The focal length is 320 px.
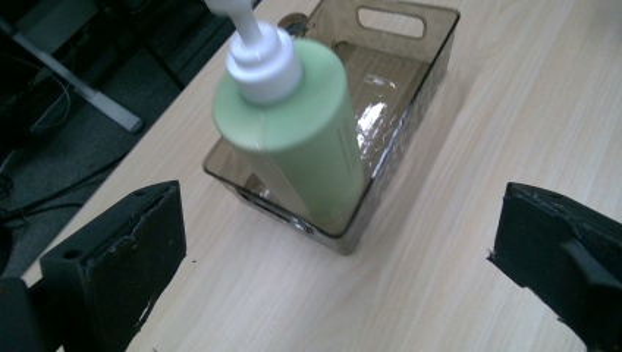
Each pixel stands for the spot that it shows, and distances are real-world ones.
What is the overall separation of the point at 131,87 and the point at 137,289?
5.645 feet

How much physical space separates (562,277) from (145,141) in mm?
480

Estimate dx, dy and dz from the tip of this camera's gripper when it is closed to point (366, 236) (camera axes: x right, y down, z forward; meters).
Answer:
(0.045, 0.053, 0.207)

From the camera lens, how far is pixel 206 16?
1.567 metres

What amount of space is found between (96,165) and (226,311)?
133.6 centimetres

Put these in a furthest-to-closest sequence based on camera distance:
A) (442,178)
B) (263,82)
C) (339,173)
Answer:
(442,178)
(339,173)
(263,82)

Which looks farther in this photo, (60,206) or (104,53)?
(104,53)

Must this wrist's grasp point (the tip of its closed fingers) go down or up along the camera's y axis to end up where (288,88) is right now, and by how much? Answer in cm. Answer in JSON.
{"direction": "up", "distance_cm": 5.4}

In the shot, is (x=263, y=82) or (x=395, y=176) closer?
(x=263, y=82)

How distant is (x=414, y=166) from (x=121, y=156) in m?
1.356

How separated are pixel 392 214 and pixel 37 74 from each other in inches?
83.85

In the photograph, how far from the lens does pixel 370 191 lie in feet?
0.846

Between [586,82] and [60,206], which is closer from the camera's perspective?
[586,82]

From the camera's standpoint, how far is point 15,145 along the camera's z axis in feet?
4.521

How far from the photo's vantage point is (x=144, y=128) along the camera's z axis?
4.541 ft

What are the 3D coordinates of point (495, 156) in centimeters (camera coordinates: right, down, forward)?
(18.9, -2.1, 32.6)

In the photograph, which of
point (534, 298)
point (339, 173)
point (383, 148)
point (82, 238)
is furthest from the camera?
point (383, 148)

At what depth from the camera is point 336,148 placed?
191 mm

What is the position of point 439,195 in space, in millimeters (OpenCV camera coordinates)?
(130, 20, 322)

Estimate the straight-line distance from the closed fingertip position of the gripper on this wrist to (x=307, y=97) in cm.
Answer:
7.7

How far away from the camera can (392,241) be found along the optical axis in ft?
1.027

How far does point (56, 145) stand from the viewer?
1453mm

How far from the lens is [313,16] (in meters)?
0.361

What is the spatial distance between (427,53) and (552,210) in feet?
1.153

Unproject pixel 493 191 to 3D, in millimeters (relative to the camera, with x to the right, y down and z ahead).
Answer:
(179, 15, 312)

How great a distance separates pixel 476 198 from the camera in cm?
31.2

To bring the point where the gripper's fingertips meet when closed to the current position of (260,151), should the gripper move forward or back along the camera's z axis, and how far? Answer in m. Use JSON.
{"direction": "forward", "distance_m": 0.062}
